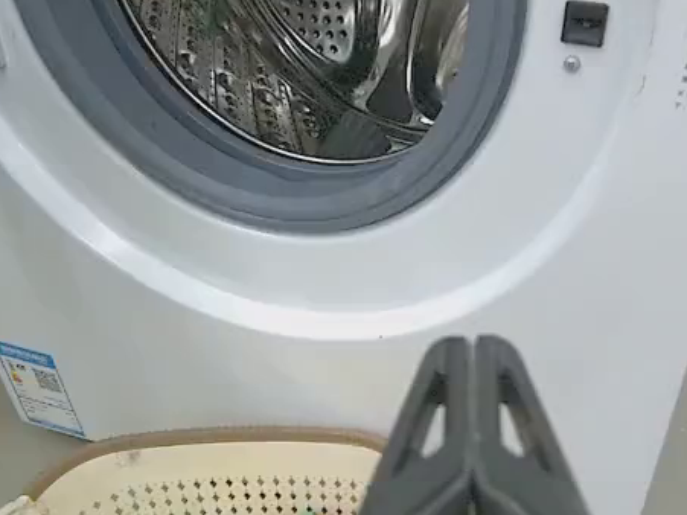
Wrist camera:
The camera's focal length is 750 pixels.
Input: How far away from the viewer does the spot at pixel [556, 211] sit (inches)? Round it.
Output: 18 inches
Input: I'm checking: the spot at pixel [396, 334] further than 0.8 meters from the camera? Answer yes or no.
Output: no
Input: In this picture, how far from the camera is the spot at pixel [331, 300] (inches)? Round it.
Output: 22 inches
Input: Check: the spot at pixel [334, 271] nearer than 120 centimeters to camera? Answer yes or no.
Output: yes
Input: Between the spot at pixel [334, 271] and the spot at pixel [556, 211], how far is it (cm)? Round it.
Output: 17 centimeters
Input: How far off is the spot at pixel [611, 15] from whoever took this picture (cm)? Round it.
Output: 38 centimeters
